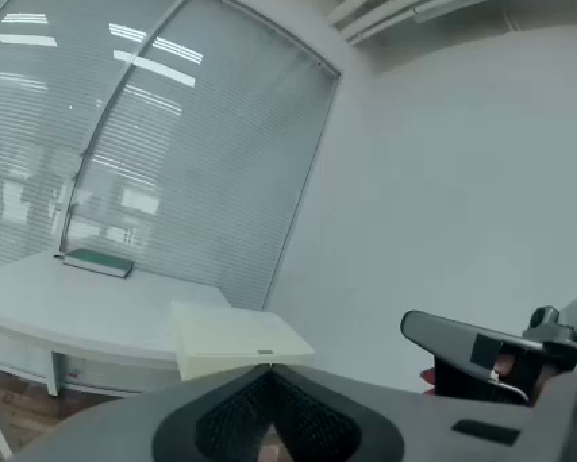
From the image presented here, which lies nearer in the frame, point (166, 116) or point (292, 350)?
point (292, 350)

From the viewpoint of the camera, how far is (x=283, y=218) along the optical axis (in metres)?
1.170

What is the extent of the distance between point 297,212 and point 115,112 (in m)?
1.066

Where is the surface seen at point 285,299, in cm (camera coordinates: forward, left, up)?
(113.4, 1.3, -39.4)

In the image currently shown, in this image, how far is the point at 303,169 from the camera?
122.1 cm

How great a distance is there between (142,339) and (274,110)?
3.988 feet

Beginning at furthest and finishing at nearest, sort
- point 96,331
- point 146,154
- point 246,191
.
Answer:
1. point 246,191
2. point 146,154
3. point 96,331

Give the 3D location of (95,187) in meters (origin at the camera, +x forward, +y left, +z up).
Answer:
(0.672, 0.818, 0.225)

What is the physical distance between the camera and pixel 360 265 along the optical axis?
98.8 cm

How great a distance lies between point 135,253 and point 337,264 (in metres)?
0.988

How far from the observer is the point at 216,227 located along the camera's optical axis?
0.976 meters

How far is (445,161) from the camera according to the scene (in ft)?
2.735

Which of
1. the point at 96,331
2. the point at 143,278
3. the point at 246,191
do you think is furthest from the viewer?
the point at 246,191

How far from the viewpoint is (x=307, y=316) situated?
1.058 metres

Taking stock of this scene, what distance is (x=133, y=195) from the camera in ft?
2.510

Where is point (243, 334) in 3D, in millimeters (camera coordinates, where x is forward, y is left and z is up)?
(426, 103, -239)

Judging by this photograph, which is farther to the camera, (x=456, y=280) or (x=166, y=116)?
(x=166, y=116)

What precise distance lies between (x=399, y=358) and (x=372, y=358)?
0.127 meters

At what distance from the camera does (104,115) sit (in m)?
0.660

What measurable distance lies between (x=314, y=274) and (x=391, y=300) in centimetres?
42.0

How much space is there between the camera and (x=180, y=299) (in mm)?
662

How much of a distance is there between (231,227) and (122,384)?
3.429 feet

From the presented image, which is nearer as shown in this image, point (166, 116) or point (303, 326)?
point (166, 116)
